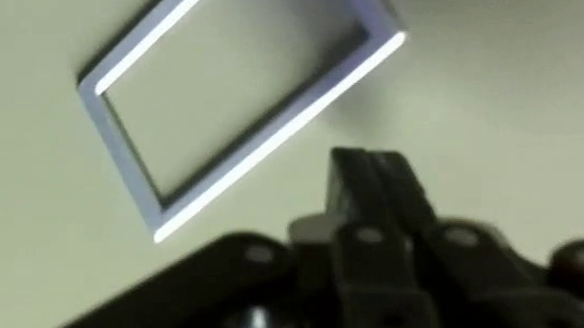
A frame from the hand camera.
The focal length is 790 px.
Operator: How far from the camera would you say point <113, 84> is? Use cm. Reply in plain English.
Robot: Point <113, 84> sits 24.1 centimetres from the camera.
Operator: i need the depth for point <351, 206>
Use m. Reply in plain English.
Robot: Looking through the camera, point <351, 206> is about 0.145 metres away.
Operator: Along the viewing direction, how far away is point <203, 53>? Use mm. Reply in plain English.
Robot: The camera is separated from point <203, 53> by 225 millimetres.
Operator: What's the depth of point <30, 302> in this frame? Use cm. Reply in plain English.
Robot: The distance from the camera to point <30, 302> is 25.9 centimetres.
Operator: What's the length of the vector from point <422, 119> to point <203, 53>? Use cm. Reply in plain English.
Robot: The vector from point <422, 119> to point <203, 53> has a length of 6.7 centimetres.
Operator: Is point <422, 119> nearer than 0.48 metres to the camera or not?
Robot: yes
